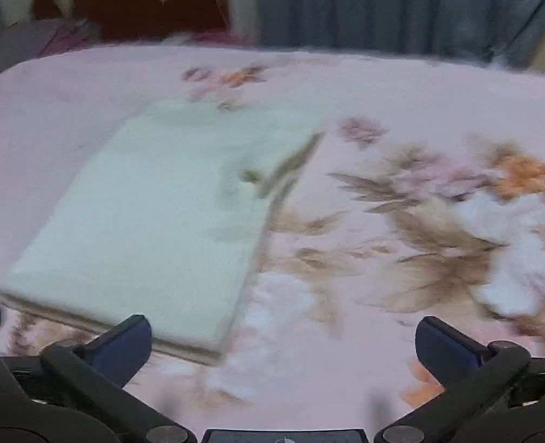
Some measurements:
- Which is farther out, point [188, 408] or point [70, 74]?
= point [70, 74]
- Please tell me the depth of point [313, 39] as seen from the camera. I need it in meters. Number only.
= 1.58
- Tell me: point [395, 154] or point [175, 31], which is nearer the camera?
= point [395, 154]
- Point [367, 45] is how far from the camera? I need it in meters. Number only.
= 1.53
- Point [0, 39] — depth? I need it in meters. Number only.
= 1.69
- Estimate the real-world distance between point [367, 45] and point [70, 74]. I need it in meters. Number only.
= 1.34
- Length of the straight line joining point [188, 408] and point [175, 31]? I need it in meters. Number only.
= 1.90
